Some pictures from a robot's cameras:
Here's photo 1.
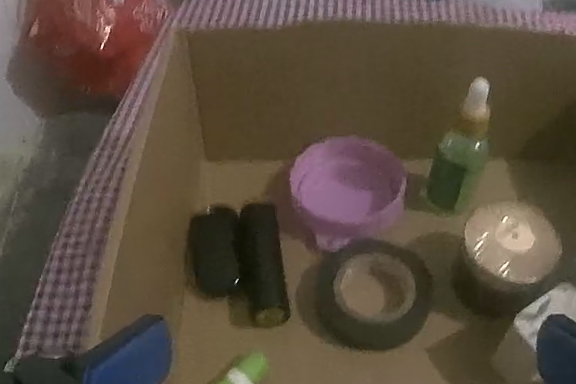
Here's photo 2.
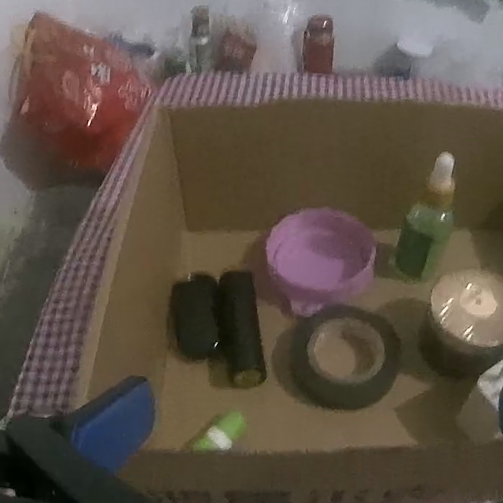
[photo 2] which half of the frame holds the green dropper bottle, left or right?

right

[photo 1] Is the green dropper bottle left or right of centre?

right

